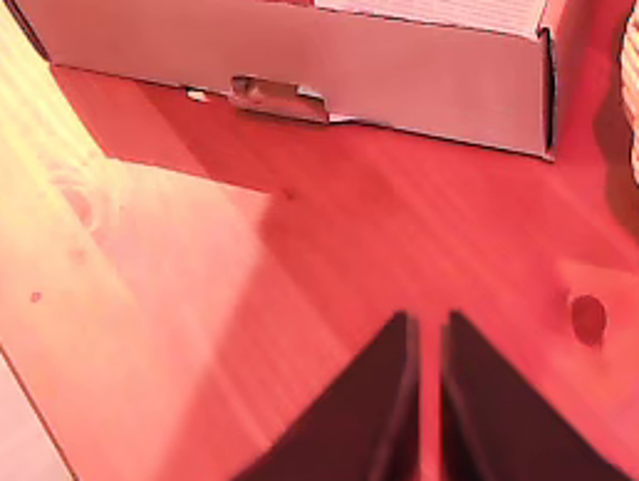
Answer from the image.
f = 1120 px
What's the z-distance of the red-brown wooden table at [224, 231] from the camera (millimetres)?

386 mm

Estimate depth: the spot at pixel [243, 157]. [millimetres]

399 mm

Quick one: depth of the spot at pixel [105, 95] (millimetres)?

422 mm

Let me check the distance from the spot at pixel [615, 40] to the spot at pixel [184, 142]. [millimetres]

161 mm

